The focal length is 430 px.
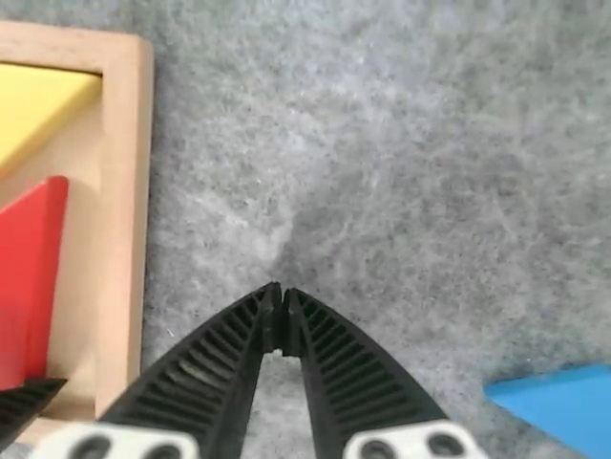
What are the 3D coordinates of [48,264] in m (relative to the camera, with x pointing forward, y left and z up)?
(0.125, 0.077, -0.010)

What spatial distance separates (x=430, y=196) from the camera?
4.78 inches

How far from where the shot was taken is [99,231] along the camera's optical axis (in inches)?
4.94

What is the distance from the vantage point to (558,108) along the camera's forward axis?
4.57 inches

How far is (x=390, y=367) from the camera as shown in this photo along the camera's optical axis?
0.092 m

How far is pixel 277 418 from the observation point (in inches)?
5.33

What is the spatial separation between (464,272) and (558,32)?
0.224 feet

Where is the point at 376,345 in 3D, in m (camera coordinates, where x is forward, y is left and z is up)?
(0.099, -0.014, -0.027)

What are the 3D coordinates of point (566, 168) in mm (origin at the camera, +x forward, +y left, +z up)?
(118, -69, 17)

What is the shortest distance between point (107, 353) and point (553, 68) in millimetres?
148

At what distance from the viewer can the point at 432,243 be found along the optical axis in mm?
124

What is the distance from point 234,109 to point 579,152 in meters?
0.095

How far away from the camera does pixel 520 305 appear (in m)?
0.125

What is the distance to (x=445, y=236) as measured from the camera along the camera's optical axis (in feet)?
0.404

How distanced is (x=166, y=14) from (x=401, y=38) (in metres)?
0.064

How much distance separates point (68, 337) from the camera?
132 millimetres

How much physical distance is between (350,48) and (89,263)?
97 millimetres

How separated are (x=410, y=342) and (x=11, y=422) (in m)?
0.111
